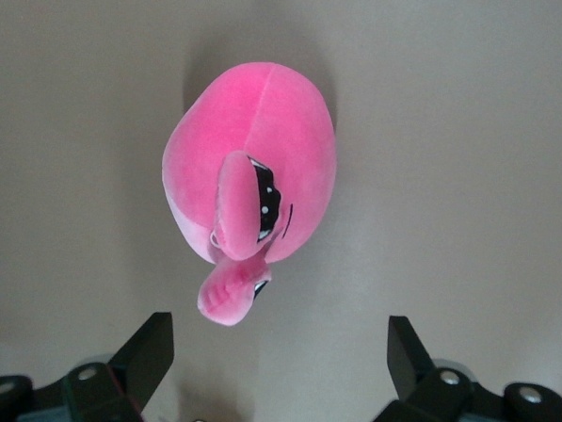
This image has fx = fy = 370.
(1) What side-to-side motion aligns the claw with the toy at (253, 179)? Roughly is fine.
Solution: Centering the tool tip on the toy at (253, 179) calls for a sideways translation of 2 cm to the left.
(2) How far in the gripper's pointing direction does the toy at (253, 179) lie beyond the fingertips? Roughly is fine.
Solution: Measured along the approach axis, the fingertips are short of the toy at (253, 179) by 5 cm.
(3) Before grasping, in my camera's picture, do I need to go up or down to point straight at the toy at (253, 179)?
Solution: To point right at the toy at (253, 179), the image-frame shift for the gripper is up.
